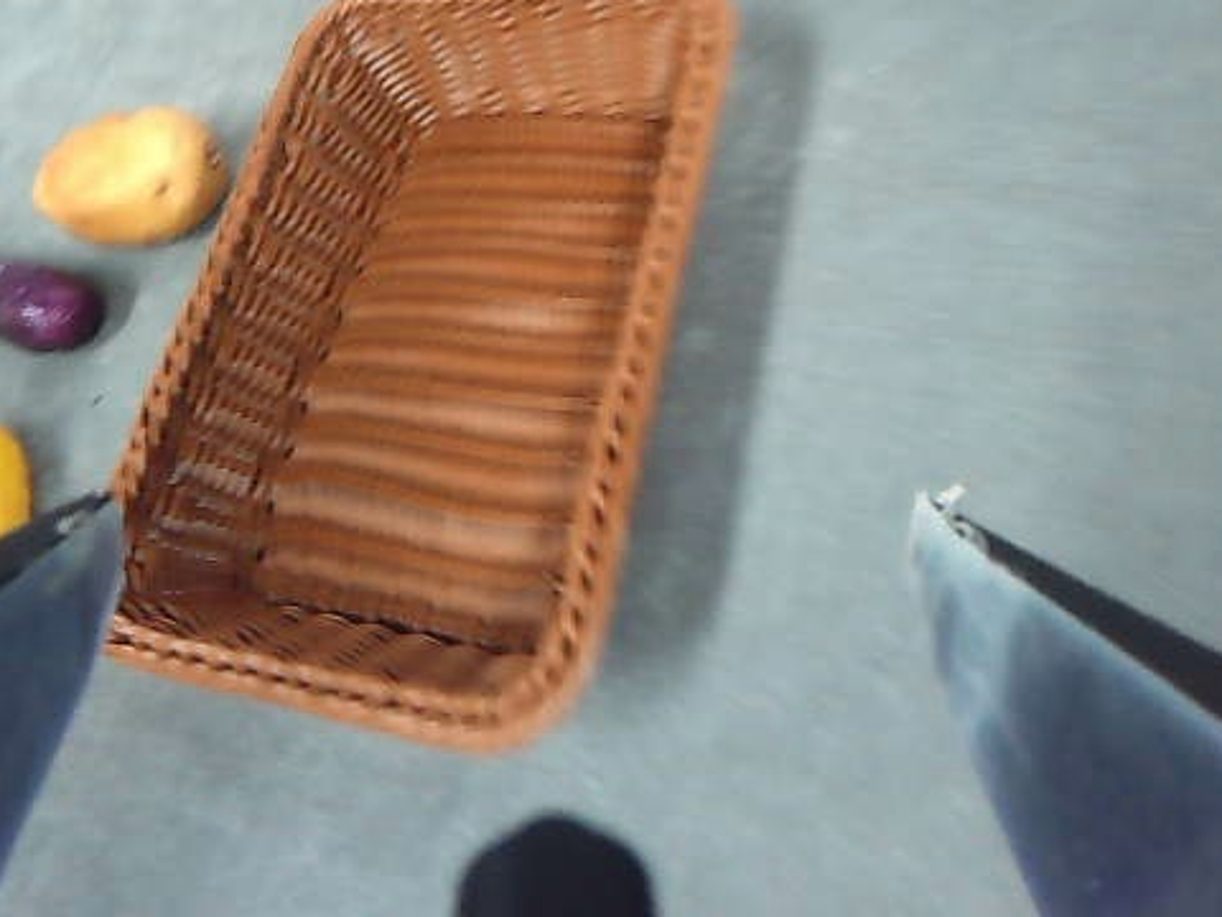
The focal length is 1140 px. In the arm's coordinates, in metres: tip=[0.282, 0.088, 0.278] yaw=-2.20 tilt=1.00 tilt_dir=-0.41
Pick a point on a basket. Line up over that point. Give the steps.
Basket: pixel (449, 342)
Where the gripper would land: (812, 863)
Gap right in the picture ≈ -0.119 m
Gap up in the picture ≈ 0.193 m
Picture right, in the arm's axes = (cos(yaw), sin(yaw)) = (cos(-2.20), sin(-2.20)) = (-0.589, -0.808)
Picture up, in the arm's axes = (-sin(yaw), cos(yaw)) = (0.808, -0.589)
Move = gap right · picture right + gap up · picture up = -0.119 · (-0.589, -0.808) + 0.193 · (0.808, -0.589) = (0.226, -0.018) m
Target = tip + move = (0.282, 0.088) + (0.226, -0.018) = (0.508, 0.070) m
Length of the move = √(0.226² + (-0.018)²) = 0.227 m
Lined up to begin with (within 0.02 m)? 0.227 ≥ 0.02, so no
